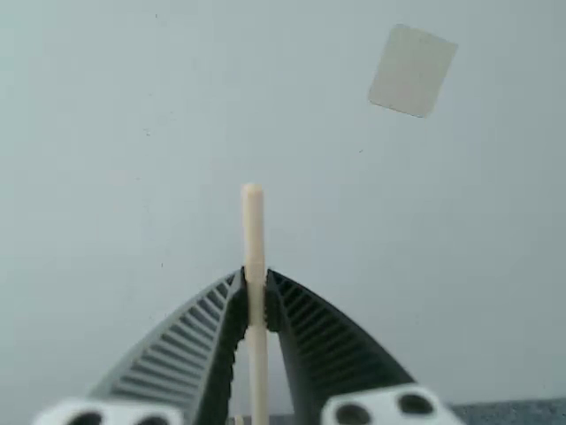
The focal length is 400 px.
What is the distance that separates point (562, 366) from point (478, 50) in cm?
43.5

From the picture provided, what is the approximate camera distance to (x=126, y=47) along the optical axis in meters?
0.25

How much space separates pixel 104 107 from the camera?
0.26 m

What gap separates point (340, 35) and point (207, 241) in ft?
0.59

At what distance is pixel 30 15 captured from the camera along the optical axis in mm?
227

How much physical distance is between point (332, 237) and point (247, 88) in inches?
5.75

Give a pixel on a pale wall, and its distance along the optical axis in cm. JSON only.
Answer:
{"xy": [133, 133], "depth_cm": 27.0}

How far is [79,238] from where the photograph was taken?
11.57 inches

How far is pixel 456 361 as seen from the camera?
0.46 meters

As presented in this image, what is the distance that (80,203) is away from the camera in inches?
11.11

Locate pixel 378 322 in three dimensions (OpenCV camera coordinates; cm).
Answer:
(9.9, 11.1, 40.6)

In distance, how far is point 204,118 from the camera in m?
0.28

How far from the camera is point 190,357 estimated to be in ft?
0.29

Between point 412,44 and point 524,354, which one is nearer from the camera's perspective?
point 412,44

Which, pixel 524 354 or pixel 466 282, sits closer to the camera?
pixel 466 282

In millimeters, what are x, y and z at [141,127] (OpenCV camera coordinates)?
(-94, -57, 269)

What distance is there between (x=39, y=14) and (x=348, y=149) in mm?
218

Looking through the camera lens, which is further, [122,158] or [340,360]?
[122,158]
